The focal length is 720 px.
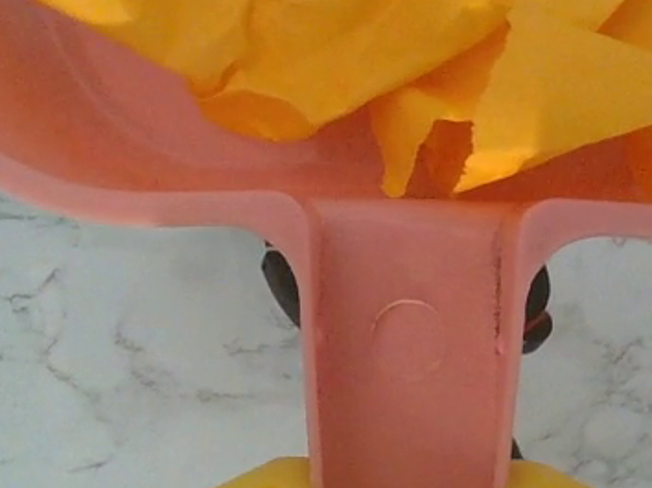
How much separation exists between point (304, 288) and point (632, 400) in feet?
1.38

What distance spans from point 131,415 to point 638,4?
346mm

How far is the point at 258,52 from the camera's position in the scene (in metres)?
0.11

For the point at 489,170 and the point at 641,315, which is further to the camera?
the point at 641,315

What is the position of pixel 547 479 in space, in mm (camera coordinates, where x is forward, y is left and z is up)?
(84, -27, -28)

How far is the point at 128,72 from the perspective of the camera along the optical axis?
12.2 cm

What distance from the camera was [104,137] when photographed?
0.388ft

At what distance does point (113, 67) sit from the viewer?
122mm

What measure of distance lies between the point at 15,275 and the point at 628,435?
36.7 cm

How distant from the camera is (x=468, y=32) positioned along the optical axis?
0.300ft

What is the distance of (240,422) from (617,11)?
0.34 m

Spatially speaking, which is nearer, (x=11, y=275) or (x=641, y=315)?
(x=11, y=275)

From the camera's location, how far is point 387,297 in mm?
85

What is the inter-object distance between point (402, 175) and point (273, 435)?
1.011ft

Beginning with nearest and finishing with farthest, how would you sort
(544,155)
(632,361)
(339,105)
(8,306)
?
(544,155)
(339,105)
(8,306)
(632,361)

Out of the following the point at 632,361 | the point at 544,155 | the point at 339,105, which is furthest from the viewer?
the point at 632,361

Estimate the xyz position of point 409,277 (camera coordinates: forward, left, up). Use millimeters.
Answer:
(85, -10, -4)

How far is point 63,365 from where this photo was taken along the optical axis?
377 millimetres

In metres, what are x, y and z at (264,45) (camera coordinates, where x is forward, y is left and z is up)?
(0.109, 0.009, 0.029)

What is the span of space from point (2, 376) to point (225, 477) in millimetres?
121

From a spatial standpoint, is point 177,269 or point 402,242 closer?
point 402,242

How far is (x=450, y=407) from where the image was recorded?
0.277 ft

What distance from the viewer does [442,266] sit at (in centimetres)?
8.4
